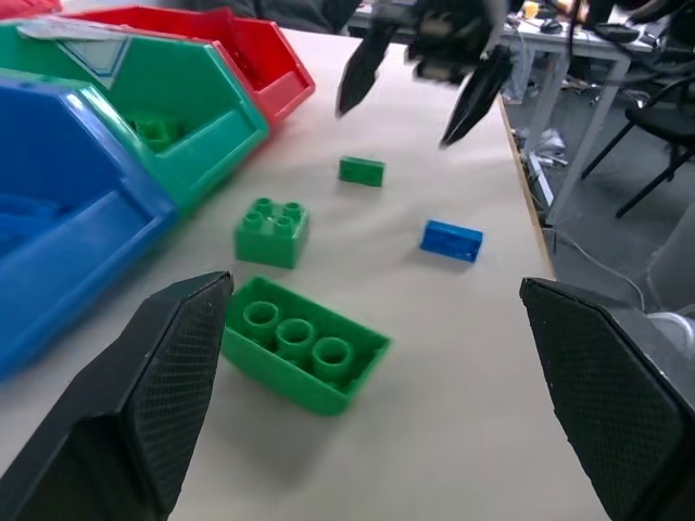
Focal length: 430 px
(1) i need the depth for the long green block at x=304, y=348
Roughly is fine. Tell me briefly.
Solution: The camera sees the long green block at x=304, y=348 at a depth of 15 centimetres.
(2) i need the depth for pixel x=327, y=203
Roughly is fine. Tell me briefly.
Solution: The camera sees pixel x=327, y=203 at a depth of 28 centimetres.
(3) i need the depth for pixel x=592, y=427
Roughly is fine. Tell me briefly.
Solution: The camera sees pixel x=592, y=427 at a depth of 7 centimetres.
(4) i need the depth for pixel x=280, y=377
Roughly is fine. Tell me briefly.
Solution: The camera sees pixel x=280, y=377 at a depth of 15 centimetres.
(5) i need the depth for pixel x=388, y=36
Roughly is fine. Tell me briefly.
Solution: The camera sees pixel x=388, y=36 at a depth of 29 centimetres.
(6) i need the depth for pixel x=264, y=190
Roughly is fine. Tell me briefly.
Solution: The camera sees pixel x=264, y=190 at a depth of 28 centimetres.
